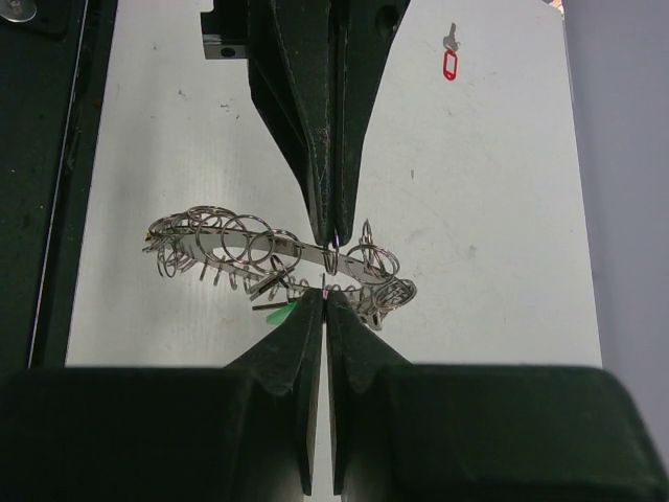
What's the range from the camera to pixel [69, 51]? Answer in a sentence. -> Pixel [69, 51] sits 14.3 in from the camera.
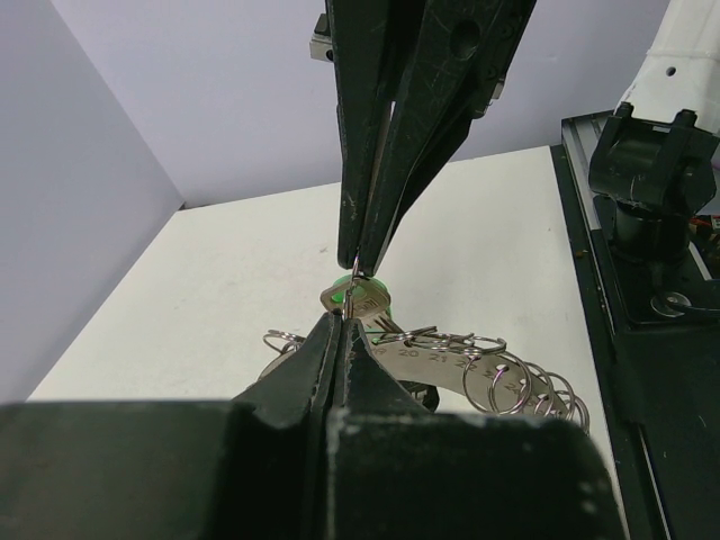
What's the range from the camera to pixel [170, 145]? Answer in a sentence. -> Pixel [170, 145] sits 33.6 in from the camera.
